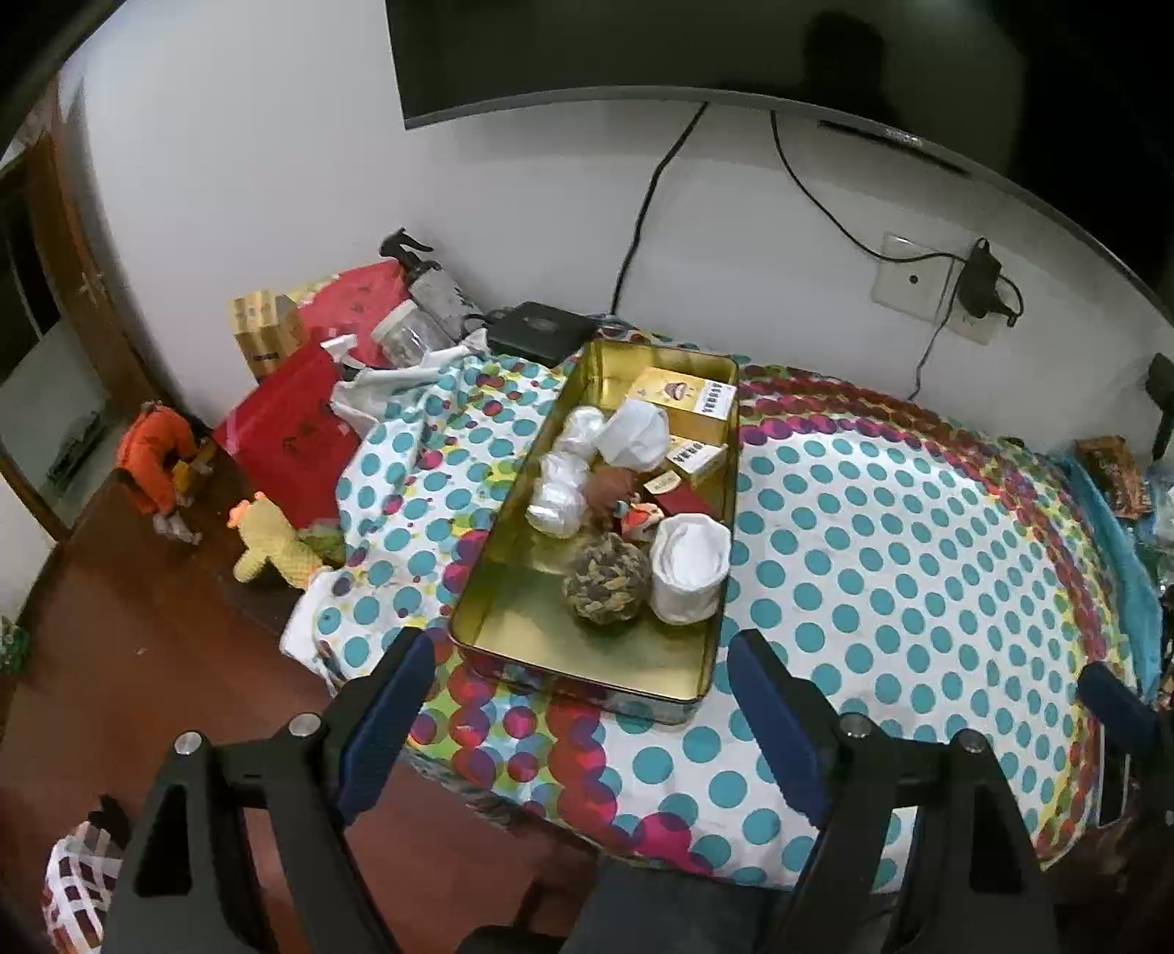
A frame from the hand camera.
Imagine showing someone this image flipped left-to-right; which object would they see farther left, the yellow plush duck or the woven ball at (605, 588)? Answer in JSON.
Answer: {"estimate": "the woven ball"}
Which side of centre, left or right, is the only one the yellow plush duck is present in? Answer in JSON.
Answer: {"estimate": "left"}
